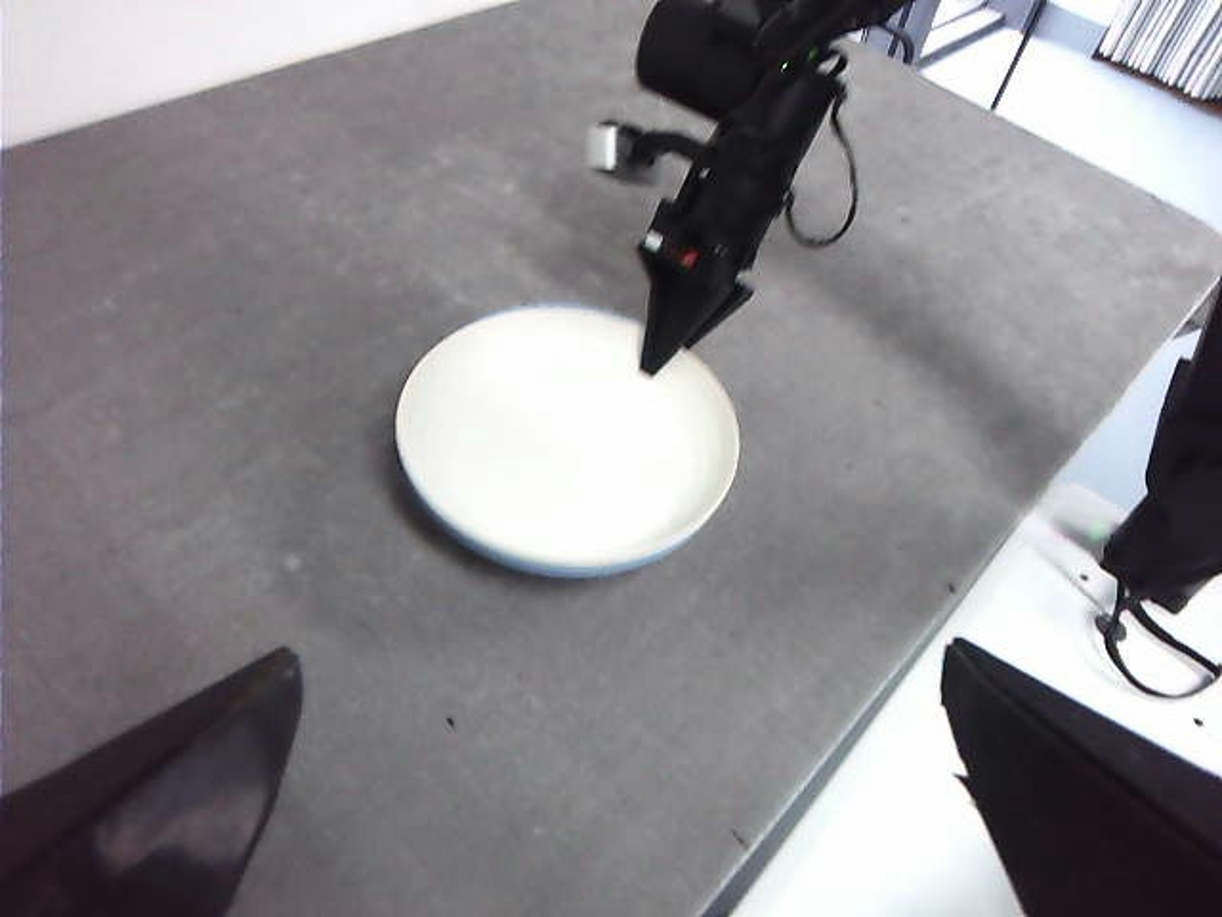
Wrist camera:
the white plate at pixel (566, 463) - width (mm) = 217
